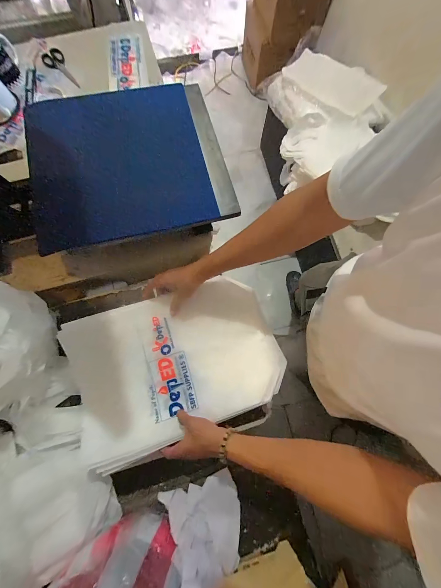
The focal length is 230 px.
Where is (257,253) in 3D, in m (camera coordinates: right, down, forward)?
(0.067, -0.073, 0.423)

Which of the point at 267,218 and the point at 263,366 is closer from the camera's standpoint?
the point at 267,218

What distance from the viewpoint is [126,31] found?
749mm

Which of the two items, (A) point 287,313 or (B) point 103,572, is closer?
(B) point 103,572

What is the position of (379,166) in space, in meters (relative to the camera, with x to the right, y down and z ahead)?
(0.169, -0.135, 0.247)

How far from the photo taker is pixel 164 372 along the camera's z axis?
0.53m

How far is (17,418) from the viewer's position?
0.46 meters

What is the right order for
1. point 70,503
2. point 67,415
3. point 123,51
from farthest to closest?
point 123,51 > point 67,415 > point 70,503

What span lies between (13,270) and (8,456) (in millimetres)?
412

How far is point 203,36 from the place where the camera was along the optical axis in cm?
191.6

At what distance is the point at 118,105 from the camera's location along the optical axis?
1.797 ft

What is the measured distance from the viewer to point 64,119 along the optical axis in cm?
54.3

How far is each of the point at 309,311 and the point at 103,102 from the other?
718mm

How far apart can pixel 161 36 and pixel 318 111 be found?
1882 mm

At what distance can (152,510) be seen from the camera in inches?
19.19

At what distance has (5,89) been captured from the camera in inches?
26.30

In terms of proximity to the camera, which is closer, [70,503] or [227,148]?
[70,503]

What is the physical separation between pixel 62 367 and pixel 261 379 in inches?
16.96

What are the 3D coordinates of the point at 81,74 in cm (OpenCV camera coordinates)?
(-43.2, -68.1, 72.2)

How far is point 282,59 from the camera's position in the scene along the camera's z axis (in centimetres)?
119.9

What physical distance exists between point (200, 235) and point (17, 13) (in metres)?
1.27

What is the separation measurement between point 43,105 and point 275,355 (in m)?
0.78

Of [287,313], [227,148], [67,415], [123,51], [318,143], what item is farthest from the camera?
[227,148]
